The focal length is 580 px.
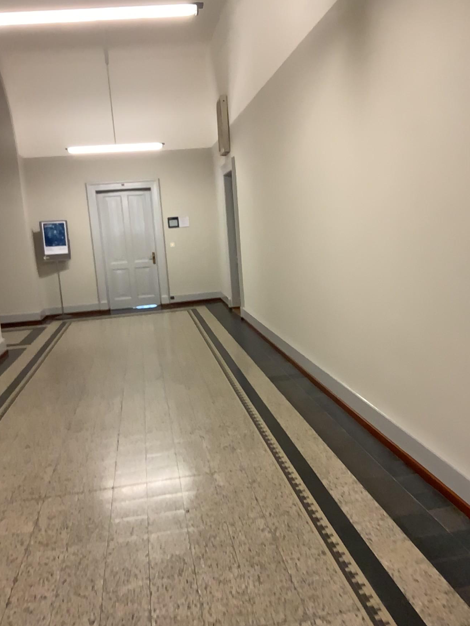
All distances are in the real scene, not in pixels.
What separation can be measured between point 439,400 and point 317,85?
272cm

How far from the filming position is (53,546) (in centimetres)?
287

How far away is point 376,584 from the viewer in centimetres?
241

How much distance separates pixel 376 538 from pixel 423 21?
100 inches

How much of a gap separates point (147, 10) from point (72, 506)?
118 inches

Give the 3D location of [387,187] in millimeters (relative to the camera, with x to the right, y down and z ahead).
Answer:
(921, -754, 3475)

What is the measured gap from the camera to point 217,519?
3.02 metres

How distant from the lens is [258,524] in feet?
9.65

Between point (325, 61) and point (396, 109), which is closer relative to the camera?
point (396, 109)

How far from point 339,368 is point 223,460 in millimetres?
1417

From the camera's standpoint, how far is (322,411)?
4624mm

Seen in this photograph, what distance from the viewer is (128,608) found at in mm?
2365

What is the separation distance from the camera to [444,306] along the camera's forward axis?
2.97 meters

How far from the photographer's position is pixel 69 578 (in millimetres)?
2591

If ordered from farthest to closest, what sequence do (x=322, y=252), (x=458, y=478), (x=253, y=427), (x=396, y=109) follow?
(x=322, y=252) > (x=253, y=427) > (x=396, y=109) > (x=458, y=478)

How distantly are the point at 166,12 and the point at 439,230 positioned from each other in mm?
2164

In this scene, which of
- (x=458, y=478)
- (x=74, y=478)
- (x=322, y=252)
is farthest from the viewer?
(x=322, y=252)

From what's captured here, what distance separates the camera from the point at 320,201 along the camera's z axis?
4785mm

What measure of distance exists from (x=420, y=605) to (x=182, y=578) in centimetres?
98

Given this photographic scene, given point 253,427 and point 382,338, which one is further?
point 253,427

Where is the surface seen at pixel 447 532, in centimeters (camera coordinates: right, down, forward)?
(99, 103, 274)

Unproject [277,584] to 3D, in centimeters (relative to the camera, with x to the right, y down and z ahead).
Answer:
(18, 114, 246)

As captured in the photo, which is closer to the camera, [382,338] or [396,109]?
[396,109]
